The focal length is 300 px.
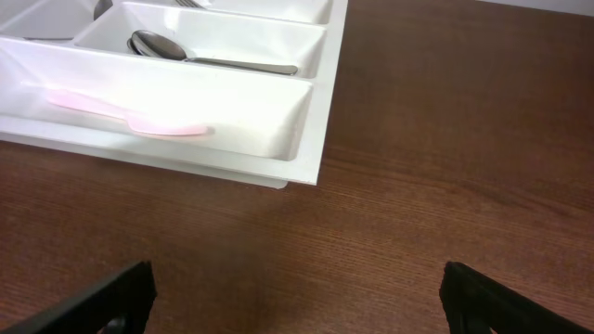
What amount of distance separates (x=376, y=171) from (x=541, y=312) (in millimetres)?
215

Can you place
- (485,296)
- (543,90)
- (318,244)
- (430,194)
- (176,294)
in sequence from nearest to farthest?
(485,296), (176,294), (318,244), (430,194), (543,90)

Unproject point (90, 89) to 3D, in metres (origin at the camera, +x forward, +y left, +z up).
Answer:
(0.310, 0.212, 0.080)

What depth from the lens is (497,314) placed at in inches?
2.72

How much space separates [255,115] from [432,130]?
18.2cm

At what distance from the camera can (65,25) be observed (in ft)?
1.182

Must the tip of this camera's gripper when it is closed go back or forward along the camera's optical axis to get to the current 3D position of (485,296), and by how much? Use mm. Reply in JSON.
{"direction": "back", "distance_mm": 22}

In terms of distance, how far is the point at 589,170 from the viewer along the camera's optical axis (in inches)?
11.28

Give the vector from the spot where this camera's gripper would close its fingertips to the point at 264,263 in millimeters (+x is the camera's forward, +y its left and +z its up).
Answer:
(124, 22, -36)

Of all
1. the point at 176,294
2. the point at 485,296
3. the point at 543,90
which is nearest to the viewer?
the point at 485,296

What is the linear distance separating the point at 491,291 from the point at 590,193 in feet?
0.971

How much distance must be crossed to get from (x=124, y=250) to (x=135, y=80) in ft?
0.554

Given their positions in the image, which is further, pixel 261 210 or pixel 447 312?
pixel 261 210

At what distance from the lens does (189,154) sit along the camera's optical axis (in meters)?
0.211

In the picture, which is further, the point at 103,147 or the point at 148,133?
the point at 148,133

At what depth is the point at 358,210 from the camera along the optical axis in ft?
0.817

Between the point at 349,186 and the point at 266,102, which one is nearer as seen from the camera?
the point at 349,186

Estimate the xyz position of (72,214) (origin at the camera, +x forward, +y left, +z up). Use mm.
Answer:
(235, 174, -38)

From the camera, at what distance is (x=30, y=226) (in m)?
0.227

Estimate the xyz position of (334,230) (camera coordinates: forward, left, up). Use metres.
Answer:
(0.237, -0.032, -0.051)

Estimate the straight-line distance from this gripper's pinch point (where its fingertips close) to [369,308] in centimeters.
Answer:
13.5

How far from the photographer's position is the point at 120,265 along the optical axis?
0.698 feet

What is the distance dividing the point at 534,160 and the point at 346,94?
7.74 inches

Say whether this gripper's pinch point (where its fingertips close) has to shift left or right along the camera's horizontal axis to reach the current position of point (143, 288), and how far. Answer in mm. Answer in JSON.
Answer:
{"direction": "left", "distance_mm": 45}

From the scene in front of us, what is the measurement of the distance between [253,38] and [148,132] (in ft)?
0.547

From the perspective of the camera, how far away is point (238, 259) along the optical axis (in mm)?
220

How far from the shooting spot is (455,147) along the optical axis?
0.971 feet
